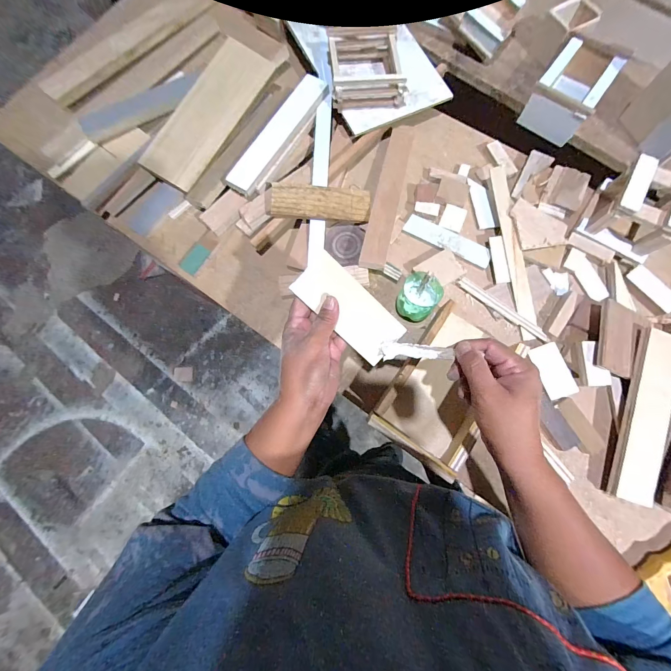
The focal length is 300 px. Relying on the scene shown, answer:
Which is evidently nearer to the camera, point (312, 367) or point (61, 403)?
point (312, 367)

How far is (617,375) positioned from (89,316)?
1615 millimetres

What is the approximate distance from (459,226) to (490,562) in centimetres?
45.8

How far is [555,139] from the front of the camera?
0.503 metres

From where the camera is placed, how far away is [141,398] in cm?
118.5

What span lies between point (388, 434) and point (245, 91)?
625mm

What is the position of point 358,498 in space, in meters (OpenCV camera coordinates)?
(0.024, 0.171, 0.316)

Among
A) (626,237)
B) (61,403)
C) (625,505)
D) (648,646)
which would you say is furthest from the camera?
(61,403)

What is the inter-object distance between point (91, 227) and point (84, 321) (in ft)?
1.296

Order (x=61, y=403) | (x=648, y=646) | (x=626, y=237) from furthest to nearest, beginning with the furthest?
1. (x=61, y=403)
2. (x=626, y=237)
3. (x=648, y=646)

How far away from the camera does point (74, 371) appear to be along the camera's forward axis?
3.869 feet

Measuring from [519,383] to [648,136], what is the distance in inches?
21.42

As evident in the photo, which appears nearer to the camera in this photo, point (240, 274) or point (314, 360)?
point (314, 360)

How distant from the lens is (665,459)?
41.1 cm

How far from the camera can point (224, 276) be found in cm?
51.0

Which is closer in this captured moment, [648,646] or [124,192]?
[648,646]

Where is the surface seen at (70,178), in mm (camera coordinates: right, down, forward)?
(-450, -267, 511)

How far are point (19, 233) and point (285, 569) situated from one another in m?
1.718

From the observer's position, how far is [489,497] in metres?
0.420

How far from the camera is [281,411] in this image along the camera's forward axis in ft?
0.979

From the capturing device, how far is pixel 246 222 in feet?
1.610

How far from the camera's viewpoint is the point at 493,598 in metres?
0.211

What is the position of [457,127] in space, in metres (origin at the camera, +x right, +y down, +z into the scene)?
(0.225, -0.384, 0.555)
